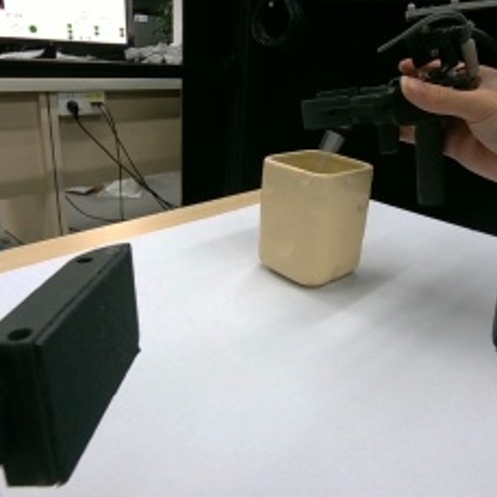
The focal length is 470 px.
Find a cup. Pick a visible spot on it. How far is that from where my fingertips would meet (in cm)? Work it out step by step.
Where the fingertips would meet: at (322, 263), depth ≈ 11.2 cm
Cup: at (315, 181), depth ≈ 39.6 cm
Forward = object depth - fingertip depth = 39.6 - 11.2 = 28.4 cm
Right of the fingertips ≈ 2.1 cm
Down from the fingertips ≈ -5.2 cm
Straight-line distance = sqrt(forward^2 + right^2 + down^2) = sqrt(28.4^2 + 2.1^2 + (-5.2)^2) = 28.9 cm
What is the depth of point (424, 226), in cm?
63.3
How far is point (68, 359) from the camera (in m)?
0.070
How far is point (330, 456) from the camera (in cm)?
25.7
